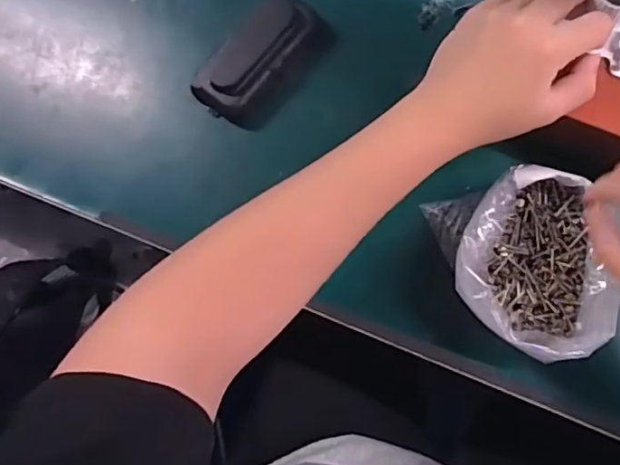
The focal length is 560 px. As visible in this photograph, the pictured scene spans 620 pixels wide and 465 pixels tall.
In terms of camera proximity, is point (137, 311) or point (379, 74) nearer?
point (137, 311)

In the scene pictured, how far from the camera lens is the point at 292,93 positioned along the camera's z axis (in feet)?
1.391

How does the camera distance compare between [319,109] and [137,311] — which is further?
[319,109]

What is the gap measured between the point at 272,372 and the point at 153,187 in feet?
0.826

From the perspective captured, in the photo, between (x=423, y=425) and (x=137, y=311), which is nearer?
(x=137, y=311)

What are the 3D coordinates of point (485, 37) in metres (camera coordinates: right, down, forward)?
(0.100, -0.111, 0.302)

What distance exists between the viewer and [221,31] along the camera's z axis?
44.6 cm

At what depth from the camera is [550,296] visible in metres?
0.334

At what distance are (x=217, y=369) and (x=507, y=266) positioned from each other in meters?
0.181

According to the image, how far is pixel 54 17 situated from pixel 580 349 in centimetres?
45.8

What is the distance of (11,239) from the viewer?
0.658 metres

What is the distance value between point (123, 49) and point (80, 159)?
92 millimetres

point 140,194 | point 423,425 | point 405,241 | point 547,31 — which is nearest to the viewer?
point 547,31

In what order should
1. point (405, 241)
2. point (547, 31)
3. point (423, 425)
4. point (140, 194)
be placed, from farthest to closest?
1. point (423, 425)
2. point (140, 194)
3. point (405, 241)
4. point (547, 31)

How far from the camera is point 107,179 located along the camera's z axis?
1.476 ft

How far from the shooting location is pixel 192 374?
0.314 meters

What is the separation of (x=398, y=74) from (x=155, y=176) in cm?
19.9

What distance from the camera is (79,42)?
0.465m

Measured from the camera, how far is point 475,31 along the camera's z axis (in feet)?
1.017

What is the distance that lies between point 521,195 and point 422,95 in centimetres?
9.5

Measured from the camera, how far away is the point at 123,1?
468mm

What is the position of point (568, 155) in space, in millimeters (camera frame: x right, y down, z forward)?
(178, -53, 362)

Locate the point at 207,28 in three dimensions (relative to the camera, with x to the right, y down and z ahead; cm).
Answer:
(-7.8, -16.1, 45.0)
